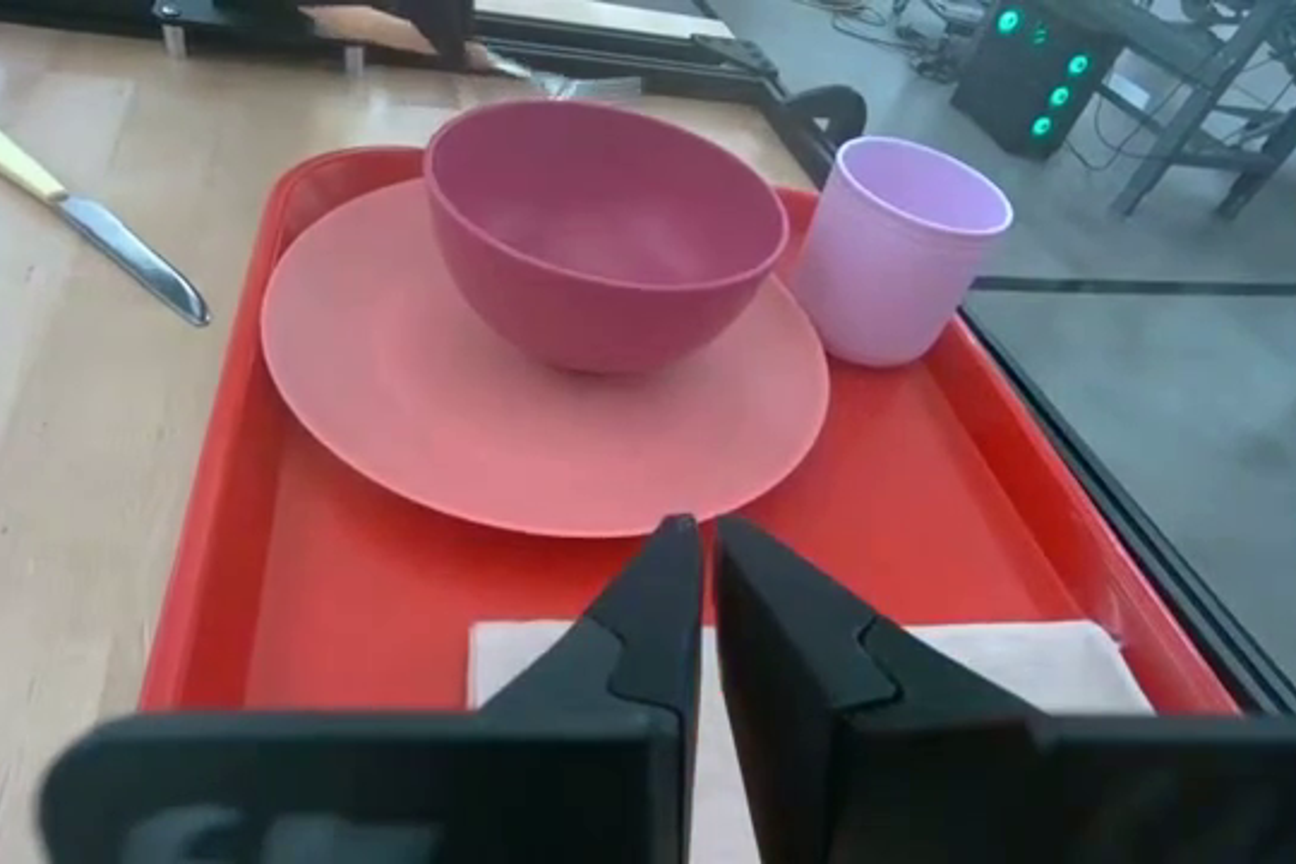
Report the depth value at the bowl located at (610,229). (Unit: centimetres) 38.0 cm
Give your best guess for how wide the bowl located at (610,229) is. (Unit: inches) 5.6 in
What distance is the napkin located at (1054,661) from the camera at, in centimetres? 28.2 cm
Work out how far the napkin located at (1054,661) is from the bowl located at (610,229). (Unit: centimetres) 26.5 cm
